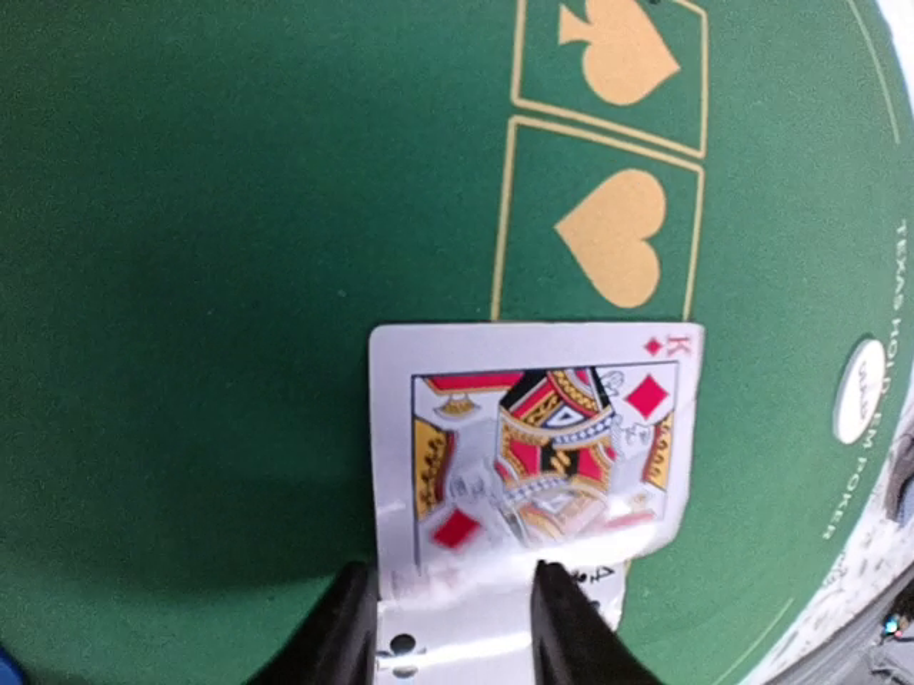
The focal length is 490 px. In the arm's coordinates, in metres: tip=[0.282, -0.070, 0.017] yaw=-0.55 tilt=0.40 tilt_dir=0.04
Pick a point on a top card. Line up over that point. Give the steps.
Top card: pixel (531, 441)
Spot straight below the gripper: (439, 553)
Offset right in the image ≈ 0.022 m
Offset up in the image ≈ 0.025 m
Image right, in the arm's axes = (cos(yaw), sin(yaw)) = (cos(-0.55), sin(-0.55)) = (0.853, -0.523)
Image up, in the arm's axes = (-sin(yaw), cos(yaw)) = (0.523, 0.853)
Move = offset right × image right + offset up × image up = 0.022 × (0.853, -0.523) + 0.025 × (0.523, 0.853) = (0.032, 0.010) m
Target = tip + move = (0.282, -0.070) + (0.032, 0.010) = (0.314, -0.060) m
Distance to move = √(0.032² + 0.010²) = 0.034 m
Lined up before moving (within 0.02 m)? 0.034 ≥ 0.02, so no
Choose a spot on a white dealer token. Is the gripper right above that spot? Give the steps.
White dealer token: pixel (864, 371)
Spot straight below the gripper: (439, 553)
Offset right in the image ≈ 0.188 m
Offset up in the image ≈ 0.020 m
Image right, in the arm's axes = (cos(yaw), sin(yaw)) = (cos(-0.55), sin(-0.55)) = (0.853, -0.523)
Image up, in the arm's axes = (-sin(yaw), cos(yaw)) = (0.523, 0.853)
Move = offset right × image right + offset up × image up = 0.188 × (0.853, -0.523) + 0.020 × (0.523, 0.853) = (0.171, -0.081) m
Target = tip + move = (0.282, -0.070) + (0.171, -0.081) = (0.453, -0.151) m
Distance to move = √(0.171² + (-0.081)²) = 0.189 m
Lined up (within 0.02 m)? 0.189 ≥ 0.02, so no
